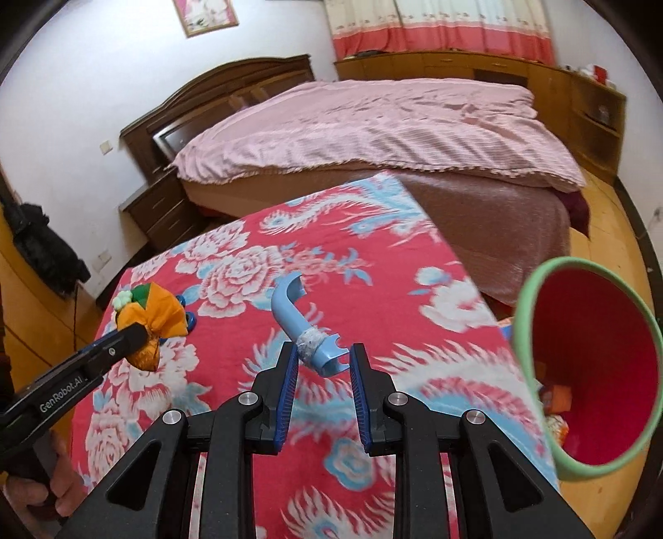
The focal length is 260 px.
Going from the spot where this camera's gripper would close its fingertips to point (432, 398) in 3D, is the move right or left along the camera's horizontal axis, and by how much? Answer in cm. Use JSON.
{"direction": "right", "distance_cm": 7.1}

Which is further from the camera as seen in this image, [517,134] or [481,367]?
[517,134]

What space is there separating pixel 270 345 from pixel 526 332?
0.224 meters

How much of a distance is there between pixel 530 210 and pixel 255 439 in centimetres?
62.2

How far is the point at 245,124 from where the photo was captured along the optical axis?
135.9 cm

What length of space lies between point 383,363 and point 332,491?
0.331 ft

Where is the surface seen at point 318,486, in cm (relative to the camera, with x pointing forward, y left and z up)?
(13.1, 0.5, -13.5)

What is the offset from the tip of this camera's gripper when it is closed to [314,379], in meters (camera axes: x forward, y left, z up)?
(0.058, 0.010, -0.037)

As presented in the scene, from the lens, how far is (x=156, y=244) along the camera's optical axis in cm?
139.9

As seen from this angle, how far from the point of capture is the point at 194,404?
195 mm

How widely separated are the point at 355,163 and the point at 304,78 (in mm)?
2312

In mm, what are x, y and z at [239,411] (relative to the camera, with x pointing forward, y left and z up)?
(69, 27, -40)

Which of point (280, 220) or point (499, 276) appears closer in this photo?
point (280, 220)

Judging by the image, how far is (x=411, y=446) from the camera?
0.055 meters

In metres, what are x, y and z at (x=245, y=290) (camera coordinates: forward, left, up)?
(0.276, 0.089, -0.008)

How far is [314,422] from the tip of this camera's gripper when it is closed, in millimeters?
72

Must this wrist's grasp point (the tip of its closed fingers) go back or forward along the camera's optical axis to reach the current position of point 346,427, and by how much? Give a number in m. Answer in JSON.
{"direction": "forward", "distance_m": 0.027}

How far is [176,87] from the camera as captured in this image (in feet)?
4.224

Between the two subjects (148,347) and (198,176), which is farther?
(198,176)

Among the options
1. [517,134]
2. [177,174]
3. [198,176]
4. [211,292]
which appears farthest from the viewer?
[177,174]

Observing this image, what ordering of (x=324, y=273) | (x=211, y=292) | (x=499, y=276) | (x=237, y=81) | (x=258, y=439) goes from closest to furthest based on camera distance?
1. (x=258, y=439)
2. (x=324, y=273)
3. (x=211, y=292)
4. (x=499, y=276)
5. (x=237, y=81)

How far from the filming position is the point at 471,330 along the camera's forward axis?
17.4cm

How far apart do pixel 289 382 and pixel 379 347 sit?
112 millimetres

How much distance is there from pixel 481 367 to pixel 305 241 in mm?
232

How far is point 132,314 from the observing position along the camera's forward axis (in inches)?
6.24

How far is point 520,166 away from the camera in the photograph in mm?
390

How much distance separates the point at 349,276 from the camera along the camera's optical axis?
248mm
